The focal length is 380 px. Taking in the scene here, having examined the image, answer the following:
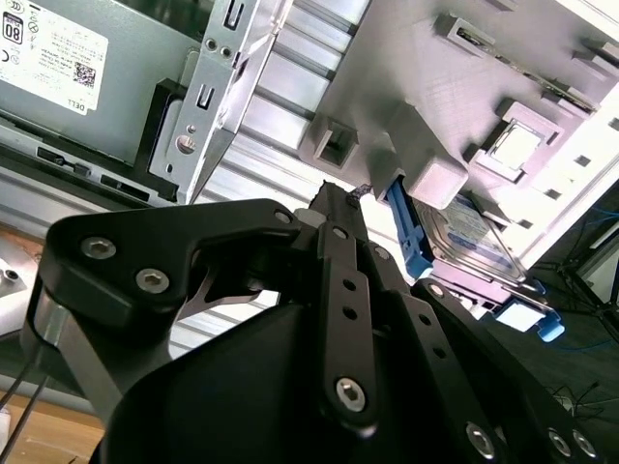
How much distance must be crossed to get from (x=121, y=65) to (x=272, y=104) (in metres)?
0.176

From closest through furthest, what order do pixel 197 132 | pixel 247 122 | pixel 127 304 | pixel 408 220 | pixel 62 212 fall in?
1. pixel 127 304
2. pixel 197 132
3. pixel 408 220
4. pixel 247 122
5. pixel 62 212

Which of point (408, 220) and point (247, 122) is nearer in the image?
point (408, 220)

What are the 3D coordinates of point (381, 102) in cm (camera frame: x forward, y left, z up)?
(33.7, -6.5, 11.2)

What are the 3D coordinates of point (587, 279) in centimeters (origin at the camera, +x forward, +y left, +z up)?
(128.4, -94.7, -17.0)

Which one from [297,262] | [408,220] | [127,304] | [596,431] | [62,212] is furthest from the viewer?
[596,431]

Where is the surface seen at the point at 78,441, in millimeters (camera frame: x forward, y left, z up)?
(858, 520, -480)

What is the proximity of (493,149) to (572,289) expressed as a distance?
3.884 feet

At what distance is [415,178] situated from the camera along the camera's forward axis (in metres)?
0.227

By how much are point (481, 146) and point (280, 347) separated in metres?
0.336

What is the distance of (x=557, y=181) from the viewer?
1.236ft

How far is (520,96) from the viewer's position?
1.075ft

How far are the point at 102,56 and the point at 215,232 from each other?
0.472 ft

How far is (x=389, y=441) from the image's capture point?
0.214 ft

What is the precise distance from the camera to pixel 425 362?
0.256 feet

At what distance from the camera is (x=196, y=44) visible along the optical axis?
0.586 ft

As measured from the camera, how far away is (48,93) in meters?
0.192

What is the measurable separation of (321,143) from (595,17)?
0.769 ft

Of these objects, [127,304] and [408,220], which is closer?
[127,304]

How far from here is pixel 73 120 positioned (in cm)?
19.9

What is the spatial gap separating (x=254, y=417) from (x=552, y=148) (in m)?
0.387

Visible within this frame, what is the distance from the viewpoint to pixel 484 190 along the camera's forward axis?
1.232 feet

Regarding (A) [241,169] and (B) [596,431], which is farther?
(B) [596,431]
